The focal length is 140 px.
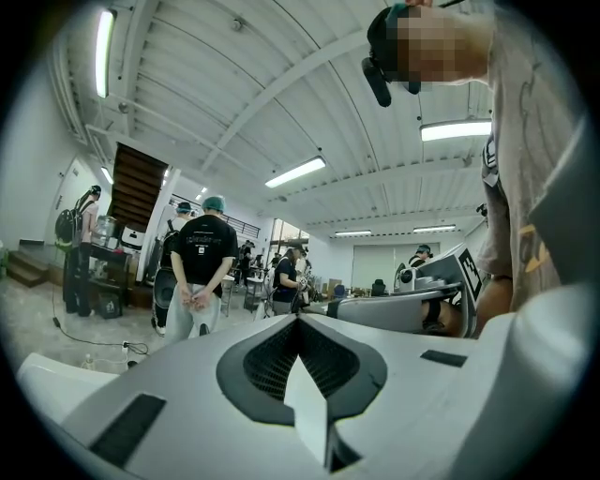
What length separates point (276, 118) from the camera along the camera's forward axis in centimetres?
145.9

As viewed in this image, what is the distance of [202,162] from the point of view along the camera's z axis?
2282mm

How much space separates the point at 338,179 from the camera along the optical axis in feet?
8.220

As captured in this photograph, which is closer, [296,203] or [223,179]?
[223,179]

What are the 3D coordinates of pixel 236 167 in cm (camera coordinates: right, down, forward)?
(-126.0, -142.6, 248.3)

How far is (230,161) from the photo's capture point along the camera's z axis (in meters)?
2.313

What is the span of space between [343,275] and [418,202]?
363.0 centimetres

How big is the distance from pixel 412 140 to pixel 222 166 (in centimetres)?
326.5

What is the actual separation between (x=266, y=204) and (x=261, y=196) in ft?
1.031

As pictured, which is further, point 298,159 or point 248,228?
point 248,228

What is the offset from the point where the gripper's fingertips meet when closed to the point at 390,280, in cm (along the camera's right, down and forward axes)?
(339.7, 152.6, 459.1)

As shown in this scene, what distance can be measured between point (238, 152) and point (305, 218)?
2957mm

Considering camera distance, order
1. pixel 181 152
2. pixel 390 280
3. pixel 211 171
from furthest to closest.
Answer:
pixel 390 280, pixel 211 171, pixel 181 152

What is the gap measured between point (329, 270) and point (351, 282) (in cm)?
97.7

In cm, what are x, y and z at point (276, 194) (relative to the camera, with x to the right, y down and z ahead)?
(-60.0, -110.6, 337.0)

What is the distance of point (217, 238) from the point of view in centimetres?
90.6

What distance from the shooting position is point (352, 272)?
5.426 m

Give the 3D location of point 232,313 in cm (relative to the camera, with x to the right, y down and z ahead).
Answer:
(-145.9, 159.5, 264.1)

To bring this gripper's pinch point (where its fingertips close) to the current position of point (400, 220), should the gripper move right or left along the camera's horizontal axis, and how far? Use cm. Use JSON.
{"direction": "right", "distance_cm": 270.6}

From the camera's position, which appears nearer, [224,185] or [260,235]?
[224,185]

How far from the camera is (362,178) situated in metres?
2.253

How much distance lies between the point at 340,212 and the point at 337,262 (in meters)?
2.369

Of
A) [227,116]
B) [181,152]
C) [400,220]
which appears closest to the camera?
[227,116]

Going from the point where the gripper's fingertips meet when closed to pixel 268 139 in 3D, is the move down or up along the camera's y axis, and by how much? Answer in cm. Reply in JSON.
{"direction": "up", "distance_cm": 153.0}

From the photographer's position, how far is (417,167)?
1.669 m

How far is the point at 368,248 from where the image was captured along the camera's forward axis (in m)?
5.299

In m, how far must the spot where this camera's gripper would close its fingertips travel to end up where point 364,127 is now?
2.110
